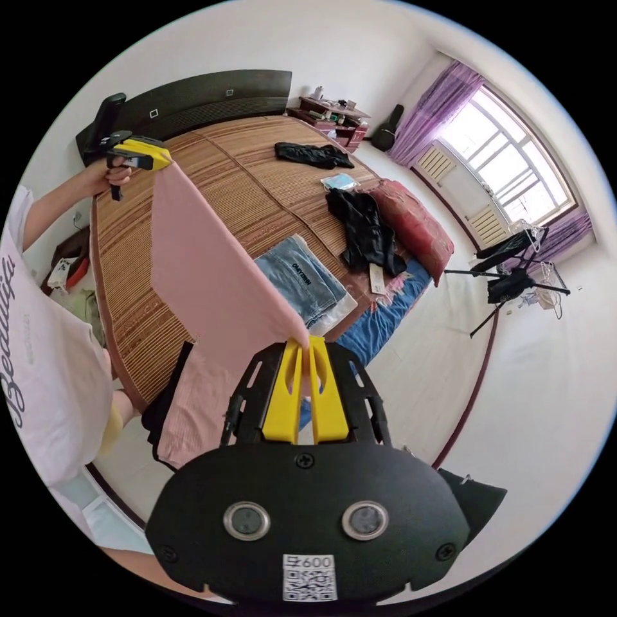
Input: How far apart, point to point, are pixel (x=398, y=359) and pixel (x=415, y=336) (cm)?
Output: 26
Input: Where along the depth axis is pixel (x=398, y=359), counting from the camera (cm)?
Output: 128
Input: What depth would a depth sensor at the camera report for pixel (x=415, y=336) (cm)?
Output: 134
